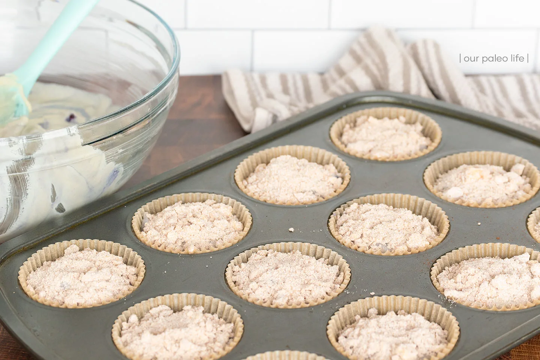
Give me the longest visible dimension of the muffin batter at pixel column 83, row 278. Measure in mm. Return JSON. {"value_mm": 60}
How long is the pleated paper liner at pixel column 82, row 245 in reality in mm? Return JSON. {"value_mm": 71}
